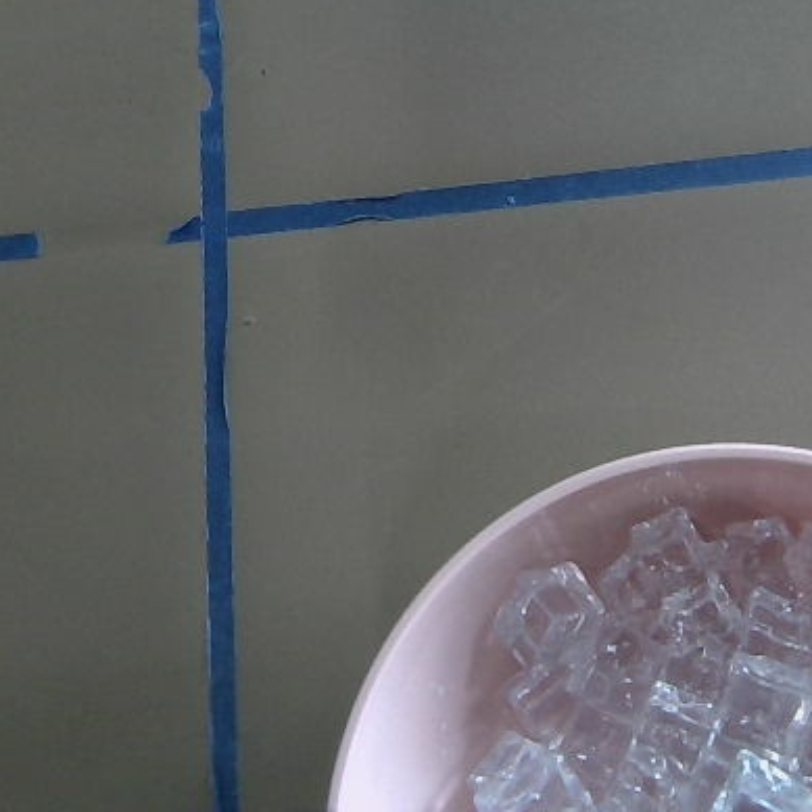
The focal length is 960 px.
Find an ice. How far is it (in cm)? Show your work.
Position in the image: (552, 614)
Edge pixels: (521, 574), (575, 658)
Size in pixels = √((575 - 521)² + (658 - 574)²) = 100 px
Actual size ≈ 3.0 cm
Distance from the camera = focal length · actual size / size in pixels = 960 · 3.0 / 100 = 28.8 cm
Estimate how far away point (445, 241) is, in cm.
35.4
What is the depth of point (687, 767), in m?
0.273
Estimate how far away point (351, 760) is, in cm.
23.7
